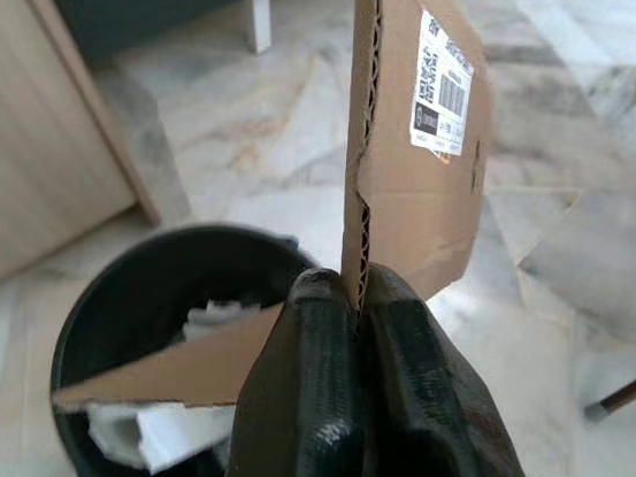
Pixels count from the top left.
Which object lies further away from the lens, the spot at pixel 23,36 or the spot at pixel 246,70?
The spot at pixel 246,70.
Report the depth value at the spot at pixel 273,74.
Approximately 98.5 cm.
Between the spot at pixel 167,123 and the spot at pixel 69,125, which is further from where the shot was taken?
The spot at pixel 167,123.
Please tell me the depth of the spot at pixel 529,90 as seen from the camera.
Approximately 101.3 cm.
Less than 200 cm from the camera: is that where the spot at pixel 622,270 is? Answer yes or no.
Yes.
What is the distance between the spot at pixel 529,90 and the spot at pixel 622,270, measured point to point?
Approximately 42.0 cm.
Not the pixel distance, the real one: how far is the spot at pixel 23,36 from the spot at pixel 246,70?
Approximately 58.2 cm.
